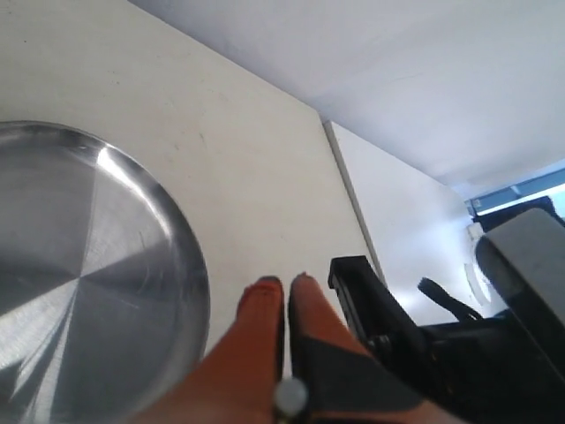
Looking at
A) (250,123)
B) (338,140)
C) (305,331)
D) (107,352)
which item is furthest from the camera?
(338,140)

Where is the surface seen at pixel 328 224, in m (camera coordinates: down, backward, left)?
(0.057, -0.750, -0.083)

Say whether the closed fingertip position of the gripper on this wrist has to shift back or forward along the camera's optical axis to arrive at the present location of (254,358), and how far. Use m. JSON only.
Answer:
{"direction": "back", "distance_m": 0.043}

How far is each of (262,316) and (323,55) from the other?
722mm

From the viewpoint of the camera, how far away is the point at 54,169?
1.157 ft

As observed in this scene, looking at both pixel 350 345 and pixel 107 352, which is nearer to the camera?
pixel 350 345

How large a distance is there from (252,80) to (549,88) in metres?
0.784

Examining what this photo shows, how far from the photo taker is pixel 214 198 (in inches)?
20.21

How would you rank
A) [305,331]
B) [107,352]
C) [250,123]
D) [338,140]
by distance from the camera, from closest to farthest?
[305,331] → [107,352] → [250,123] → [338,140]

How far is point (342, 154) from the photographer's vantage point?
0.897 metres

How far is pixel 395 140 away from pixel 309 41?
1.595 ft

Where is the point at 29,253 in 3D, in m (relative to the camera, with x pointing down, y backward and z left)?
(0.044, -0.313, 0.180)

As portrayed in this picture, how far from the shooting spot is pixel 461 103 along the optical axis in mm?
1043

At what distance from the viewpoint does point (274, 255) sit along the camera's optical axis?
568mm

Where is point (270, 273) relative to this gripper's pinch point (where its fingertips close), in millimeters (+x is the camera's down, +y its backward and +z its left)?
(70, -426, 15)

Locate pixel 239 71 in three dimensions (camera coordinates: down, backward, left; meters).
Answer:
(-0.197, -0.707, 0.067)

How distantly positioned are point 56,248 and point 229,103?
0.365 m

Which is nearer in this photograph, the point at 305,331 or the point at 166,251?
the point at 305,331

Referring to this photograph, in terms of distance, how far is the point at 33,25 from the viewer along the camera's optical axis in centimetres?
40.7

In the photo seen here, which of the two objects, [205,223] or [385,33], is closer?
[205,223]

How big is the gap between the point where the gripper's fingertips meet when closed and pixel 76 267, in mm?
265

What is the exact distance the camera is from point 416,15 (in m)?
0.731

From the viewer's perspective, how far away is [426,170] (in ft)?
4.417

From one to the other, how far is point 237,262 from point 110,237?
171 millimetres

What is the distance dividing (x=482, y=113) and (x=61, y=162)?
1.041 m

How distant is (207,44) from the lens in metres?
0.662

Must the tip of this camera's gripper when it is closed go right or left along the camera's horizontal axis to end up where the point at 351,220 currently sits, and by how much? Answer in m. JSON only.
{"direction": "right", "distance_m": 0.136}
